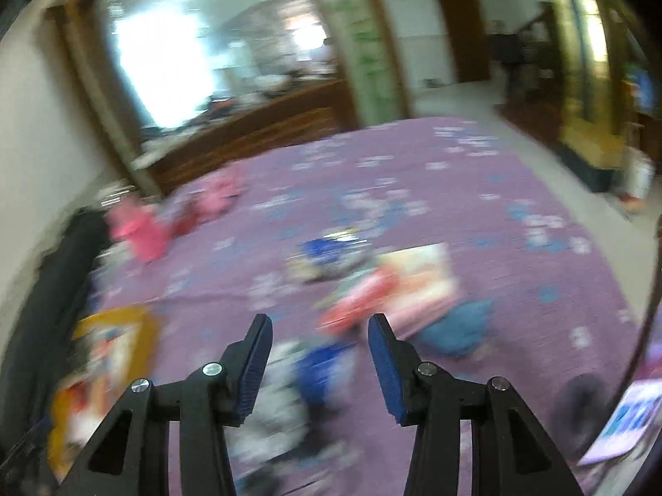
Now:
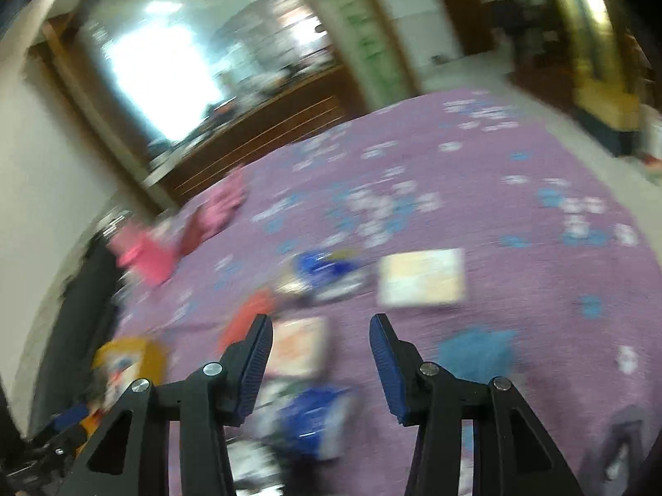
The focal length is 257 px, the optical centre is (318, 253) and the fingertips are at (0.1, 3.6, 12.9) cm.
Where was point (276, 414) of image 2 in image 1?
[287, 367]
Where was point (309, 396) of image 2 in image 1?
[317, 351]
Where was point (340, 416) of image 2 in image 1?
[348, 366]
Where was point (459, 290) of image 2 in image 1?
[442, 278]
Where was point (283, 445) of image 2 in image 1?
[294, 393]
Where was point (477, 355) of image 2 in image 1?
[455, 325]
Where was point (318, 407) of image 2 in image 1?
[326, 360]
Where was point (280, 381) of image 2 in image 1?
[289, 341]
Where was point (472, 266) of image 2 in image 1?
[451, 258]
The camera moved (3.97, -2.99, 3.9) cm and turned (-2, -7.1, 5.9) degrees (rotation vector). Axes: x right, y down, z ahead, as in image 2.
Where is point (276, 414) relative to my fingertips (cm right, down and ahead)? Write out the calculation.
In image 1: (287, 367)
Lens distortion: too large to triangulate
Estimated depth ≈ 16.4 cm
Right of the camera ≈ -3.2 cm
Down from the camera ≈ 12.1 cm
Offset = (right, down, depth) − fingertips = (-3.2, 12.1, 16.4) − (0.1, 3.6, 12.9) = (-3.3, 8.5, 3.5) cm
Between the fingers? no
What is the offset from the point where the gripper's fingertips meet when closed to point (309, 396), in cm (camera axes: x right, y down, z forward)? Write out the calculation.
In image 1: (317, 351)
Lens distortion: too large to triangulate
Estimated depth ≈ 16.7 cm
Right of the camera ≈ -0.7 cm
Down from the camera ≈ 10.5 cm
Offset = (right, down, depth) − fingertips = (-0.7, 10.5, 16.7) − (0.1, 3.6, 12.9) = (-0.8, 6.9, 3.8) cm
Between the fingers? no
